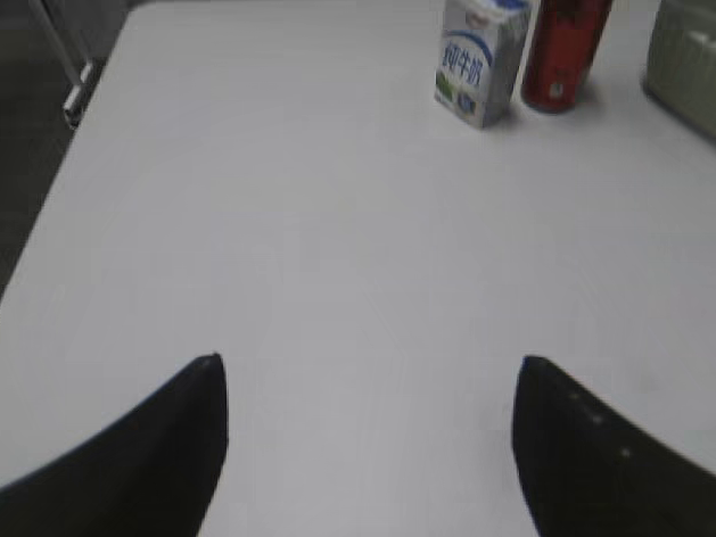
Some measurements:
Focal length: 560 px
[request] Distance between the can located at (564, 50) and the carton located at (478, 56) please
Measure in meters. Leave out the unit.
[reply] 0.074
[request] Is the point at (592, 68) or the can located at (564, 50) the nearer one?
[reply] can located at (564, 50)
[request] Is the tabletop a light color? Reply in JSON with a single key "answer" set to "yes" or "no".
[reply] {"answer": "yes"}
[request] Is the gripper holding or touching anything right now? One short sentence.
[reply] No, the gripper is open with nothing between its fingers.
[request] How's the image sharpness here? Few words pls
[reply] soft, slightly blurry
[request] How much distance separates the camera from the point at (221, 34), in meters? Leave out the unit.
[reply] 0.584
